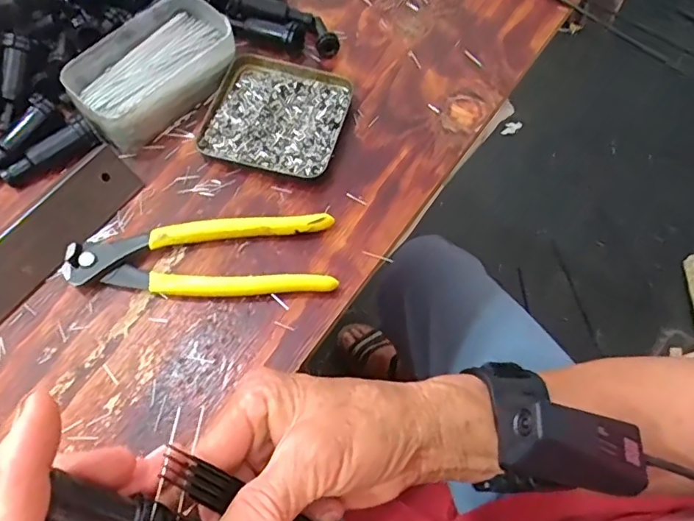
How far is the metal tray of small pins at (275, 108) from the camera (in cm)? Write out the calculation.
Edges: (211, 102), (340, 132)
True span across the view ≈ 9.6 cm
Span in the image = √((340 - 211)² + (132 - 102)²) = 132 px
Focal length ≈ 520 px
Distance = focal length · true span / span in the image = 520 · 9.6 / 132 = 37.8 cm
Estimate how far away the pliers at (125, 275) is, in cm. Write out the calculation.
Edges: (69, 244), (325, 230)
True span across the view ≈ 16.2 cm
Span in the image = √((325 - 69)² + (244 - 230)²) = 256 px
Distance = focal length · true span / span in the image = 520 · 16.2 / 256 = 32.9 cm
